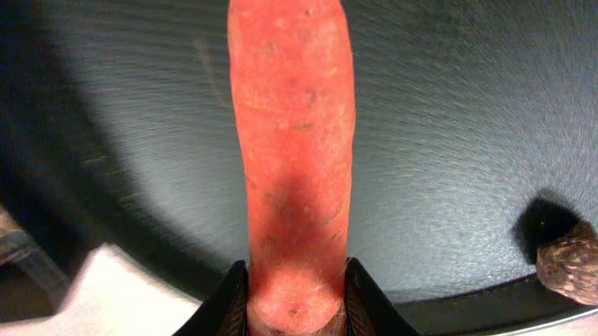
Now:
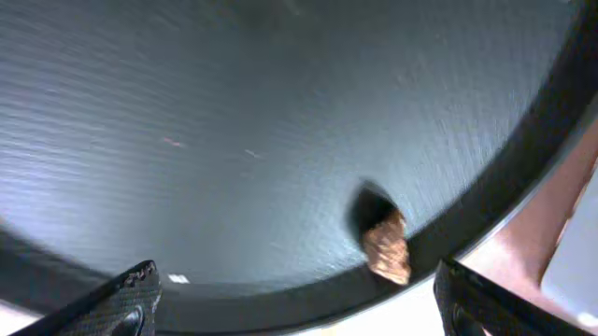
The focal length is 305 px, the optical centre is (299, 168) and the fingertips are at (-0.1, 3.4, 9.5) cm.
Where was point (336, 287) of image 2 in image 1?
[495, 300]
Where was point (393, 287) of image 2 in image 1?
[575, 305]
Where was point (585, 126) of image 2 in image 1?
out of view
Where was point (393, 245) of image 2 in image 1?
[586, 267]
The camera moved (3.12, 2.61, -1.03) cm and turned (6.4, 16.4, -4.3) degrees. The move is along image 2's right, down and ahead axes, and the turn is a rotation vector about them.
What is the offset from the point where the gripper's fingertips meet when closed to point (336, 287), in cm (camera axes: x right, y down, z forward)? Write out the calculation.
Same point in image 1: (495, 300)
Lens distortion: small
With the camera's turn undone = (495, 300) rotated by (-6.4, -16.4, 4.3) degrees = (385, 334)
Shift in x = 385 - 336 = 49 px
Pixels from centre = 385 - 299 = 86 px
Depth = (focal length * move right - pixels from centre * move ahead) / shift = (305 * 3.12 - 86 * (-1.03)) / 49 = (951.6 - (-88.58)) / 49 = 1040.18 / 49 = 21.2 cm
Right of the camera = (x - centre x) * depth / focal length = (336 - 299) * 21.2 / 305 = 2.6 cm
Down from the camera = (y - centre y) * depth / focal length = (287 - 168) * 21.2 / 305 = 8.3 cm
From the fingertips = (right, down, depth) - fingertips = (2.6, 8.3, 21.2) - (-0.1, 3.4, 9.5) = (2.7, 4.9, 11.7) cm
Between the fingers? no
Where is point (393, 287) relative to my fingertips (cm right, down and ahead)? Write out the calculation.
Same point in image 1: (575, 305)
Lens distortion: small
With the camera's turn undone = (575, 305) rotated by (-6.4, -16.4, 4.3) degrees = (446, 334)
Shift in x = 446 - 393 = 53 px
Pixels from centre = 446 - 299 = 147 px
Depth = (focal length * move right - pixels from centre * move ahead) / shift = (305 * 3.12 - 147 * (-1.03)) / 53 = (951.6 - (-151.41)) / 53 = 1103.01 / 53 = 20.8 cm
Right of the camera = (x - centre x) * depth / focal length = (393 - 299) * 20.8 / 305 = 6.4 cm
Down from the camera = (y - centre y) * depth / focal length = (287 - 168) * 20.8 / 305 = 8.1 cm
From the fingertips = (right, down, depth) - fingertips = (6.4, 8.1, 20.8) - (-0.1, 3.4, 9.5) = (6.5, 4.7, 11.3) cm
Between the fingers? no
